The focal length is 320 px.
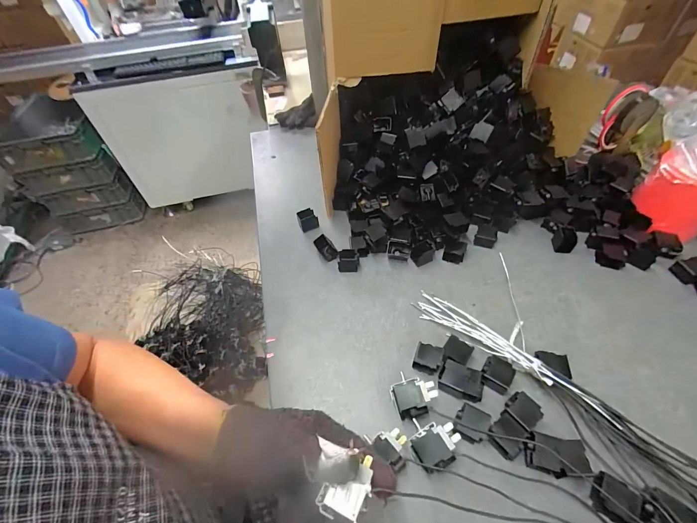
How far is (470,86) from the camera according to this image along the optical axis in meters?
0.71

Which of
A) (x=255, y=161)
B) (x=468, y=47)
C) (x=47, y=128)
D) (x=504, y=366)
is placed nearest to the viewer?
(x=504, y=366)

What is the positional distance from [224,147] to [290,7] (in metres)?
0.80

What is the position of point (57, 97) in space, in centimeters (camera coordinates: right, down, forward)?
(-180.0, -101.5, 199.4)

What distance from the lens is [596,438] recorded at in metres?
0.41

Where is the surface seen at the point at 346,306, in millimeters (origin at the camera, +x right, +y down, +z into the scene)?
(-3, 78, 567)

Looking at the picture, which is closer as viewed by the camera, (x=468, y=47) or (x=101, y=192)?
(x=468, y=47)

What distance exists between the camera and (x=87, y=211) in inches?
75.78

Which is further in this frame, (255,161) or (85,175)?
(85,175)

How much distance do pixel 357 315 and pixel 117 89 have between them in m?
1.66

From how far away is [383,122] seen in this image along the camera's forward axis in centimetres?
72.7

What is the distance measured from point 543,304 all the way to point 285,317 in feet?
1.44

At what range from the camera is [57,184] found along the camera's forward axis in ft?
5.76

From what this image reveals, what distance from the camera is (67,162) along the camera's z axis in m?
1.63

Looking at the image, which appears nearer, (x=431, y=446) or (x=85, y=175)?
(x=431, y=446)

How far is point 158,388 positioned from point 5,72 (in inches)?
87.86

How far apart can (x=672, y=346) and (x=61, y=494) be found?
0.72 meters

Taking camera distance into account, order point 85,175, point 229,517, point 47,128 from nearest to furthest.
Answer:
point 229,517 → point 85,175 → point 47,128

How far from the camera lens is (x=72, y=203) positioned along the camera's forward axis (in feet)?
6.06

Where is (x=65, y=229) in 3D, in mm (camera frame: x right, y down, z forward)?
(-1787, -200, 2036)

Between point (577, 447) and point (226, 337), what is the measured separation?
1074 millimetres

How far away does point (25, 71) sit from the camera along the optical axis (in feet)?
5.26

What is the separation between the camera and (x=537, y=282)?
57.3 centimetres
